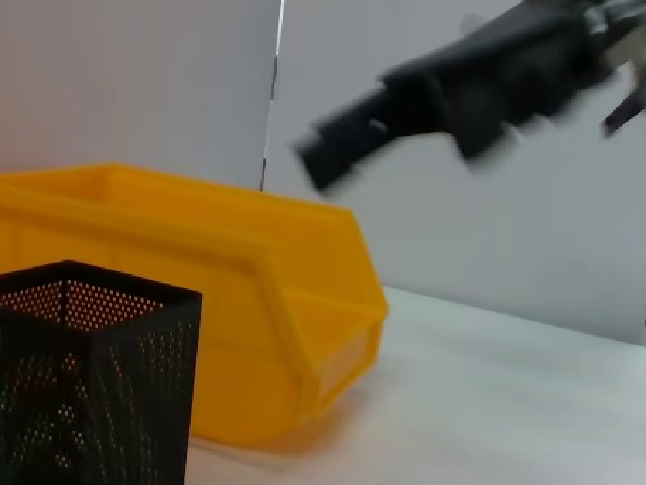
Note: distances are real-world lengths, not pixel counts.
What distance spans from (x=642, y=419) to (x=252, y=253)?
1.072 ft

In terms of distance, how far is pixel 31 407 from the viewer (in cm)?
31.8

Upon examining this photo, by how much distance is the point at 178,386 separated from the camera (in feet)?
1.187

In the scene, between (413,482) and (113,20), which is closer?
(413,482)

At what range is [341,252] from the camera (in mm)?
559

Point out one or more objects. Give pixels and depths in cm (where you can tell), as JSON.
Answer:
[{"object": "yellow trash can", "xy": [205, 291]}, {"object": "pen holder", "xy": [69, 419], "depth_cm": 31.2}]

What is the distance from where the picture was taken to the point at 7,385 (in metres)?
0.320

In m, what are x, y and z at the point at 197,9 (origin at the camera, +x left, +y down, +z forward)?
(0.107, -0.199, 0.750)

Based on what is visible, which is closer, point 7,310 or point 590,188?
point 7,310

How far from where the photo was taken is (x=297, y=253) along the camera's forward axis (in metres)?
0.566

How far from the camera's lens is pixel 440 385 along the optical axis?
610mm

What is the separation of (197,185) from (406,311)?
276mm

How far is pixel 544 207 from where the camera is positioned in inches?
32.14

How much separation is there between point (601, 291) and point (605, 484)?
1.156 ft

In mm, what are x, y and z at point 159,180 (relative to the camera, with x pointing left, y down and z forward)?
(112, -42, 597)

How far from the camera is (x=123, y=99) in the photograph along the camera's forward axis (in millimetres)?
680

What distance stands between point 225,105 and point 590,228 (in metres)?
0.363

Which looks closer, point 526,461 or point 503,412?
point 526,461
